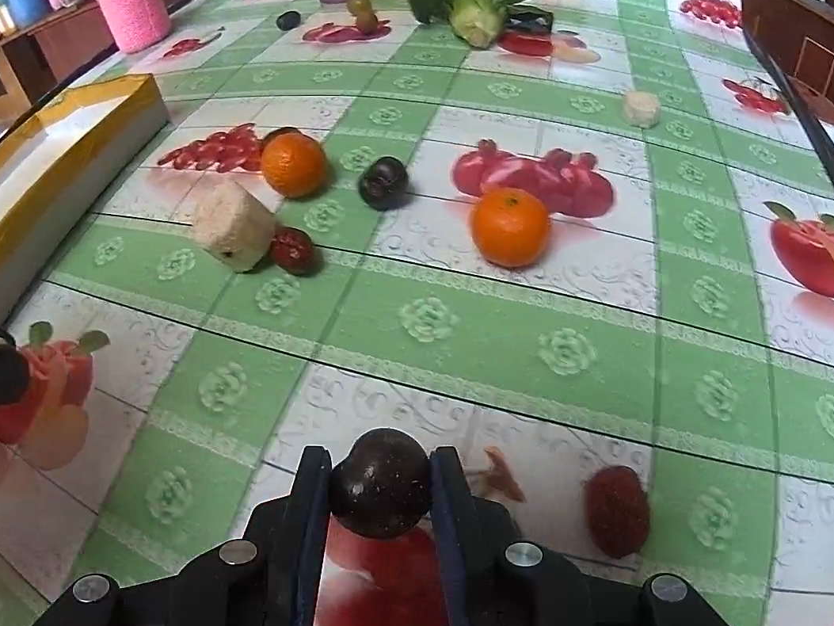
Operator: Which way, left or right in the image, would the oranges be shoved if the dark plum were pushed straight into it?
Robot: right
Operator: If a text caption were centered exactly between the oranges and the dark plum, on which side of the caption would the oranges be: left or right?
Robot: right
Operator: Does reaching the oranges with the camera take a longer move than reaching the dark plum?
Robot: yes
Operator: If the oranges and the dark plum were towed in a line straight toward the camera, would the oranges be in front?
Robot: no
Operator: If y coordinates were measured upward from the bottom edge of the photo, which of the oranges or the dark plum would have the smaller y?
Robot: the dark plum
